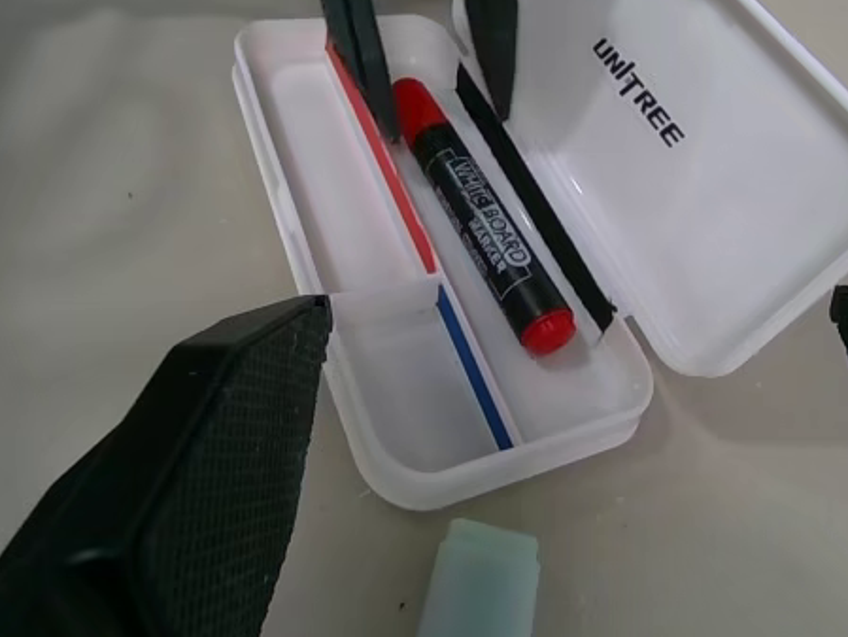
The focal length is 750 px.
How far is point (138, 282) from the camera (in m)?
0.223
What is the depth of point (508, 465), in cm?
19.9
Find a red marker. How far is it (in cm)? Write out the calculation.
Pixel: (512, 273)
Edges: (457, 228), (499, 202)
Size in pixels = √((499 - 457)² + (228 - 202)²) = 49 px
Actual size ≈ 1.7 cm
Depth = focal length × actual size / size in pixels = 750 × 1.7 / 49 = 26.0 cm
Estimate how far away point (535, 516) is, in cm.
19.9
